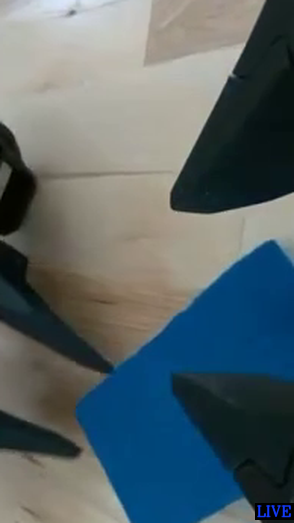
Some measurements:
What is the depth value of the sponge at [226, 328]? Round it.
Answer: Roughly 6 inches.
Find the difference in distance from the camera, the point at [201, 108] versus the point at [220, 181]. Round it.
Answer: The gap is 4 inches.
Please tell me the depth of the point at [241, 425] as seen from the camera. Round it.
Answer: 3 inches, roughly.
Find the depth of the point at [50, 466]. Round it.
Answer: Around 9 inches.
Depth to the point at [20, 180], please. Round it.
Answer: About 9 inches from the camera.
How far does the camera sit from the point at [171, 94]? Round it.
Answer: 8 inches.
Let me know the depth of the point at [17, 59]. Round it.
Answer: It's roughly 11 inches from the lens.
